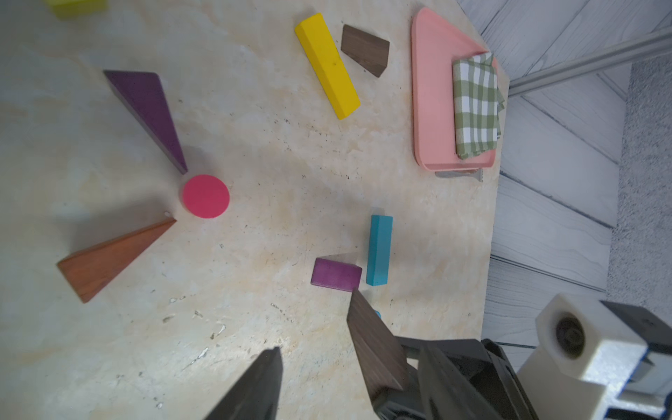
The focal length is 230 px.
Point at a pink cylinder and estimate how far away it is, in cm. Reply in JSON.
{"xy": [205, 196], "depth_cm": 17.0}
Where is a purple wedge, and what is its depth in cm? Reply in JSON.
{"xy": [149, 113], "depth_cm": 14.9}
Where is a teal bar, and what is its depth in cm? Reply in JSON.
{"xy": [379, 249], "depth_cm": 31.8}
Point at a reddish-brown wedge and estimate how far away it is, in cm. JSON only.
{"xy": [109, 258], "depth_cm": 14.2}
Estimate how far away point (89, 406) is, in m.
0.161
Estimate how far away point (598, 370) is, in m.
0.101
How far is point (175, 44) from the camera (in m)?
0.177
